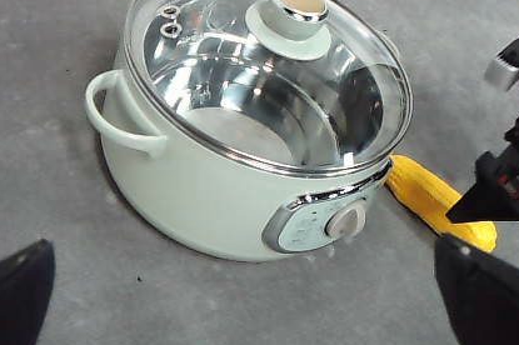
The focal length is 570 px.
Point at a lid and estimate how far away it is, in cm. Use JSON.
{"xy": [293, 101], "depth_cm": 56.8}
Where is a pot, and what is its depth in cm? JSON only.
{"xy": [251, 120], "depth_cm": 58.5}
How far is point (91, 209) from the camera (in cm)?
47.3
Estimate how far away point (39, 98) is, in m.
0.54
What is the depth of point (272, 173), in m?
0.38
